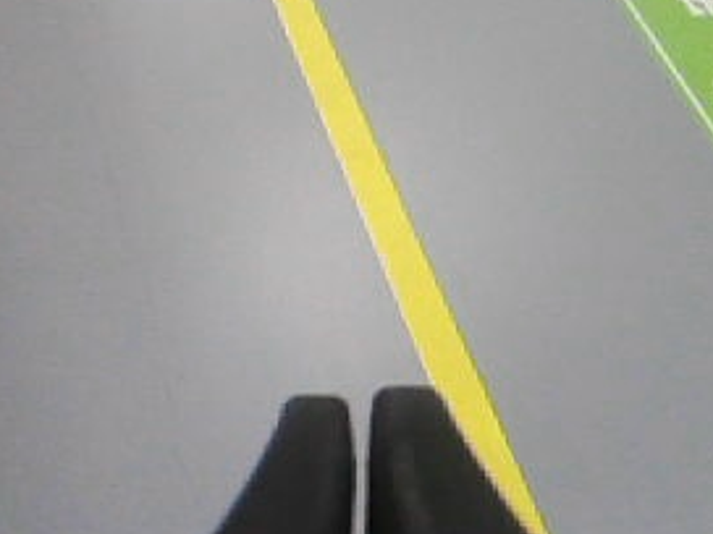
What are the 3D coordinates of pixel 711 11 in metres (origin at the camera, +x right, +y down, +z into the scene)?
(0.508, -0.366, 1.829)

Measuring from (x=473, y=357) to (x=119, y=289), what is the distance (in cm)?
37.6

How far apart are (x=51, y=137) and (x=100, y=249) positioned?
0.17 meters

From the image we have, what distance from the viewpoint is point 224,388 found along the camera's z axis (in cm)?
129.7

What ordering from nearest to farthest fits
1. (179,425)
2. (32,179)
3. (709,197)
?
1. (179,425)
2. (32,179)
3. (709,197)

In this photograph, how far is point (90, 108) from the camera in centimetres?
150.2

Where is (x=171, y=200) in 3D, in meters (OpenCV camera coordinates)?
(-0.205, -0.074, 1.435)

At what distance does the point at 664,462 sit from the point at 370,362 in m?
0.31

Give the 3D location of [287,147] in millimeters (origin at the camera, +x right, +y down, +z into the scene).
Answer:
(-82, -141, 1517)

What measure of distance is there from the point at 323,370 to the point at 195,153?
0.32 metres

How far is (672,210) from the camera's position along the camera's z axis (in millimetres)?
1562

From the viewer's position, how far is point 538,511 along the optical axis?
1.27m

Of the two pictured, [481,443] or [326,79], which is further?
[326,79]

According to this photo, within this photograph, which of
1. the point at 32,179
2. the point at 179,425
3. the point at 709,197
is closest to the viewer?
the point at 179,425

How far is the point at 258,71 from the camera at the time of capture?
1588 millimetres

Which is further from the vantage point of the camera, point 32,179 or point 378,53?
point 378,53

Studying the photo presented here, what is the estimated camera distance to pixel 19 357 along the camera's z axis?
128.0 centimetres

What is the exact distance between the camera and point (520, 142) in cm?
158.9

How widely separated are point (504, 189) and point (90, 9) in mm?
567

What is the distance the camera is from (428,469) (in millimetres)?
104

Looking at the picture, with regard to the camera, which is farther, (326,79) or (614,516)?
(326,79)

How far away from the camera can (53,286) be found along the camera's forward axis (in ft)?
4.39

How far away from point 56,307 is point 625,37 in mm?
874
